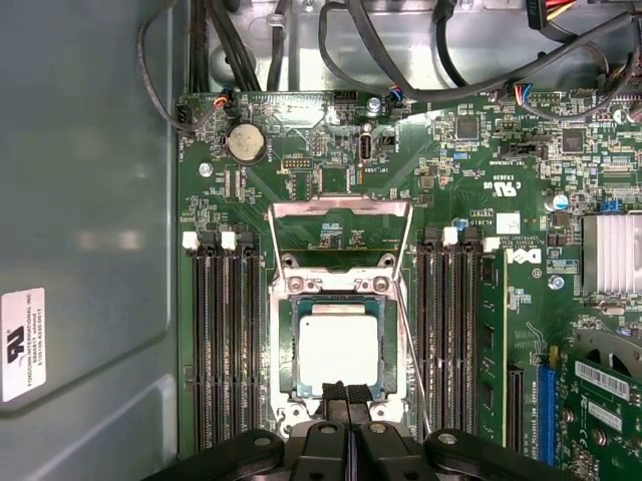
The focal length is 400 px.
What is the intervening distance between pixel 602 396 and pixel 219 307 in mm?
188

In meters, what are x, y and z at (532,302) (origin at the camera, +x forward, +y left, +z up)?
(0.218, -0.117, -0.031)

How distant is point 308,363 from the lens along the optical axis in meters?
0.214

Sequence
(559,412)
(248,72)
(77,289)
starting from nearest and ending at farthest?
(77,289) < (559,412) < (248,72)

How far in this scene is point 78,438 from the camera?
141mm

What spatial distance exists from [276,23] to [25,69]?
15.4cm

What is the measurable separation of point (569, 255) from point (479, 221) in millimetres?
53

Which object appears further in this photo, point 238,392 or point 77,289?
point 238,392

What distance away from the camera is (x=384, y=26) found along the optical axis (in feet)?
0.768

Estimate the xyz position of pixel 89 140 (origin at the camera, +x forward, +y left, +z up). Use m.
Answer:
(0.147, 0.086, 0.039)

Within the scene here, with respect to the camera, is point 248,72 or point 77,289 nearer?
point 77,289

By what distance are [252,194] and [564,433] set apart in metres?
0.205

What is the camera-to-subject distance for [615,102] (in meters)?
0.217

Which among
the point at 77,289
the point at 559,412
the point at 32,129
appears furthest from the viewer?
the point at 559,412

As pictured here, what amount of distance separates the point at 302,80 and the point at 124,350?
17.5 cm

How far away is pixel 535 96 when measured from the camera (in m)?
0.219

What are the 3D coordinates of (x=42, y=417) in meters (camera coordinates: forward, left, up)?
(0.122, 0.087, -0.054)

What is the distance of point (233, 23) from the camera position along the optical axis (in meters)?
0.241

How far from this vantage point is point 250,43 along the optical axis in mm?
240

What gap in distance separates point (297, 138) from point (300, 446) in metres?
0.164

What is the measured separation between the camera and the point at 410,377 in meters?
0.219

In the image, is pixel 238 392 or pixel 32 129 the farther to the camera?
pixel 238 392

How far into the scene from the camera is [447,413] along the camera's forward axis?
21.8cm
